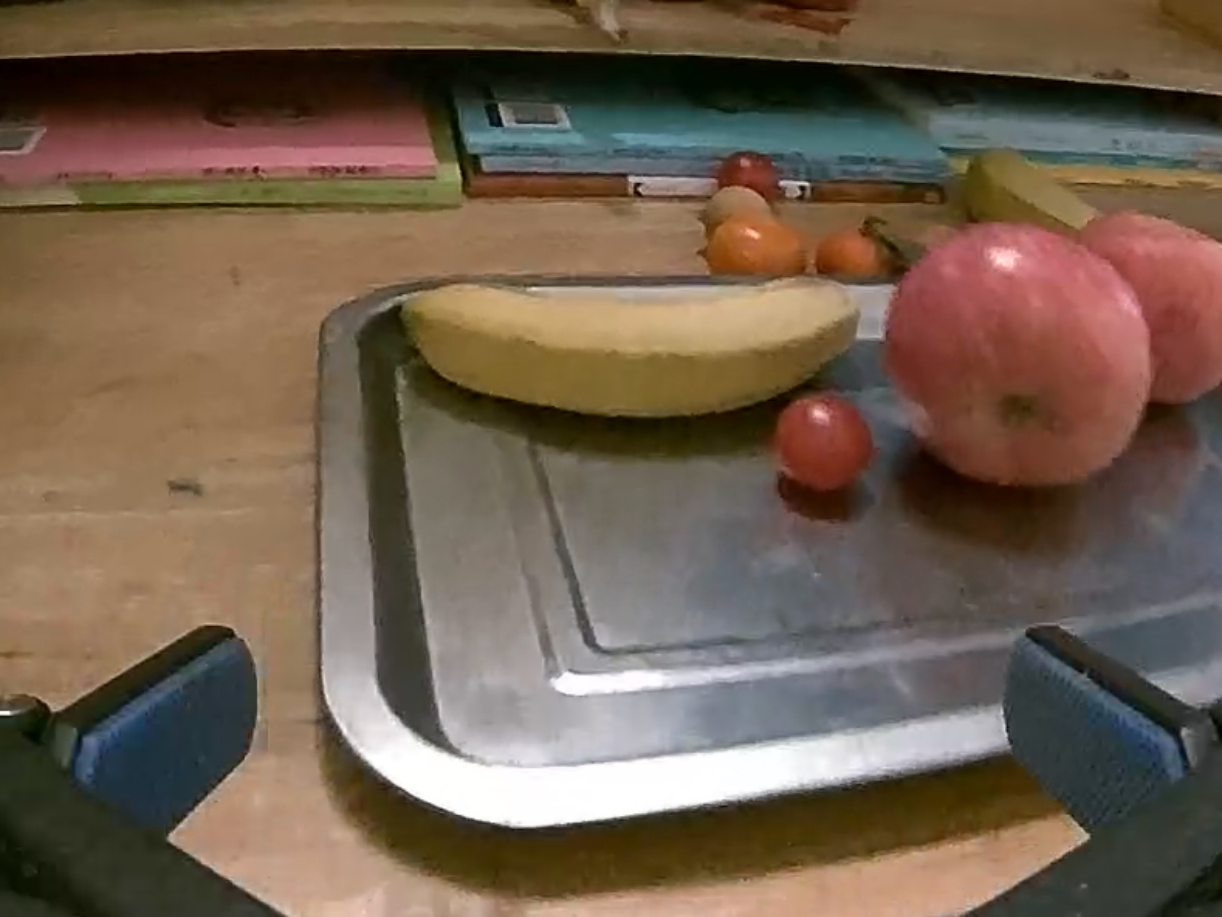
If the image were mirrored left-to-right, which side would the cherry tomato near (818, 440) be on relative to the banana near (559, 349), right or left?
left
Which way would a fan aimed from the banana near (559, 349) at the cherry tomato near (818, 440) push the air, right or left as seen by the camera?
right
